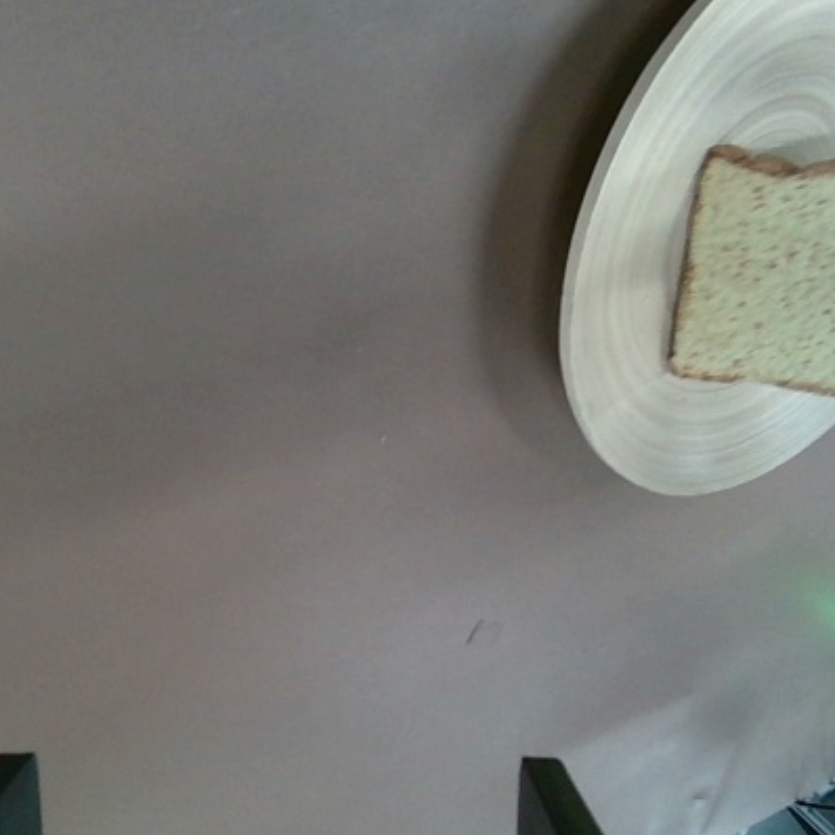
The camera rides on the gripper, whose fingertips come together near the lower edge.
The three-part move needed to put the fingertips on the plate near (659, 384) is 0.194 metres right, 0.100 metres up and 0.298 metres forward.
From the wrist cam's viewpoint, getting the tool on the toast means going up.
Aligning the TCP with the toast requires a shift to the right.
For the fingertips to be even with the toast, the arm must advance 0.267 metres.
